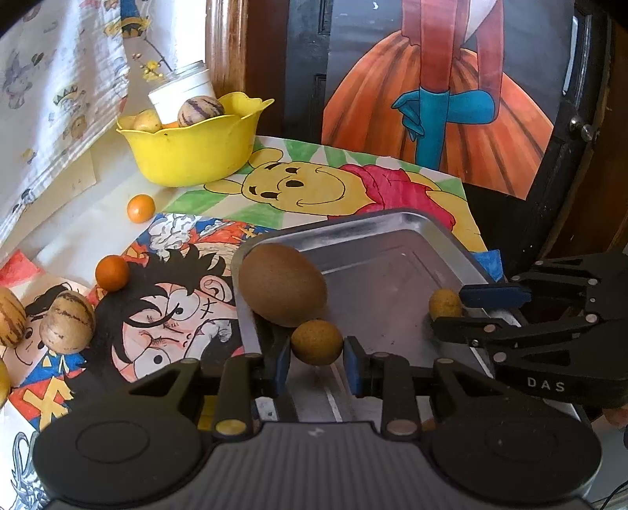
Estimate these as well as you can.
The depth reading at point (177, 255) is 25.3 cm.
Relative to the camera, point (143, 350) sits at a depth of 17.6 cm.
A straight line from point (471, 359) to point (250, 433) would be 17.8 cm long.
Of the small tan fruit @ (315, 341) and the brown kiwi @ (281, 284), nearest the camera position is the small tan fruit.
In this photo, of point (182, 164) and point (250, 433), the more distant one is point (182, 164).
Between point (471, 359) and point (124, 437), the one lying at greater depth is point (471, 359).
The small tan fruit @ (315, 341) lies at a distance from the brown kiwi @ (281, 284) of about 5.0 cm.
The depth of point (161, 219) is 29.1 cm.
